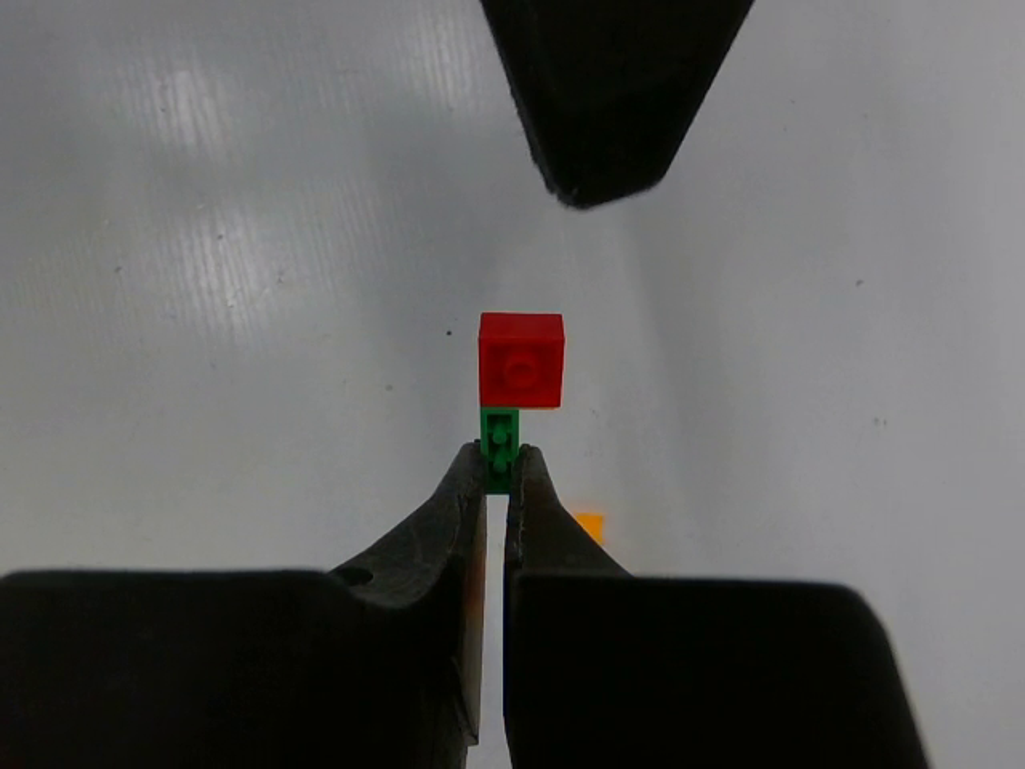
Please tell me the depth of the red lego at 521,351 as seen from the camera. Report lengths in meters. 0.118 meters
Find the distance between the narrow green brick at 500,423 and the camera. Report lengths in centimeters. 13.2 centimeters
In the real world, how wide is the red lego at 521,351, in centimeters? 1.6 centimeters
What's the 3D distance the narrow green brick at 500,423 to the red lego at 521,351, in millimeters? 20 millimeters
